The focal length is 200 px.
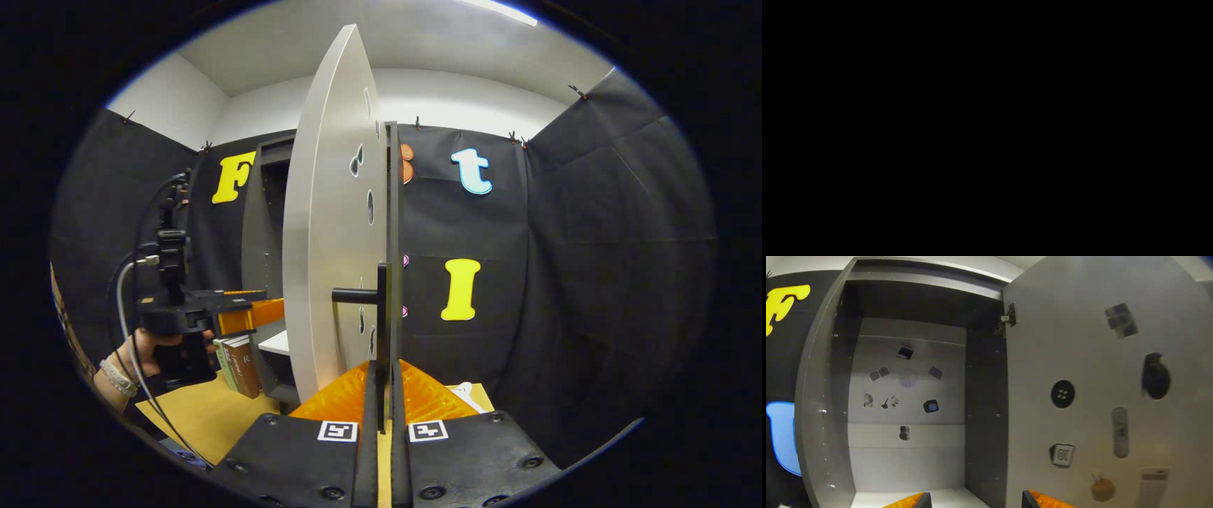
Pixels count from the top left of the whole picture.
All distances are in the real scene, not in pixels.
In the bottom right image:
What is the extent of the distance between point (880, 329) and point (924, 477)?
0.55 metres

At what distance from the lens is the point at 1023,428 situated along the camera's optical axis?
30.7 cm

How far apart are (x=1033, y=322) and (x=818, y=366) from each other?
1.263 feet

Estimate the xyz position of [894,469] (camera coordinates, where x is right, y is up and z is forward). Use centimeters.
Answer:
(-27.6, -28.6, 45.6)

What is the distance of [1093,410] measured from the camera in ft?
0.67

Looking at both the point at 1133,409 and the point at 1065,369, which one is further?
the point at 1065,369

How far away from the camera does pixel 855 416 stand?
17.48 inches

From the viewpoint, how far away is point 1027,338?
332mm

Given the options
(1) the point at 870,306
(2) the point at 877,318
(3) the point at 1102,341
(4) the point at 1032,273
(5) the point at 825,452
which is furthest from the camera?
(2) the point at 877,318

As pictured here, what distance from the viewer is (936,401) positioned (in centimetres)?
57.2

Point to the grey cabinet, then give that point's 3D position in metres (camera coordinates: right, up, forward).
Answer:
(824, 425), at (-0.309, -0.081, 0.252)

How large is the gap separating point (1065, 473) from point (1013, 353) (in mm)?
256

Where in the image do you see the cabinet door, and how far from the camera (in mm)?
(1121, 395), 176 mm

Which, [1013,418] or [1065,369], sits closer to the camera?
[1065,369]

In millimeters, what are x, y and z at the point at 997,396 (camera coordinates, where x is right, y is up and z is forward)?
(18, -37, 422)

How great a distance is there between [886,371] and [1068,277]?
21.22 inches

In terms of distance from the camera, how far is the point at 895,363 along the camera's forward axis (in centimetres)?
53.8

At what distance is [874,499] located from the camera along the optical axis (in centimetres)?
36.5

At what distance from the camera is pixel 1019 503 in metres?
0.27
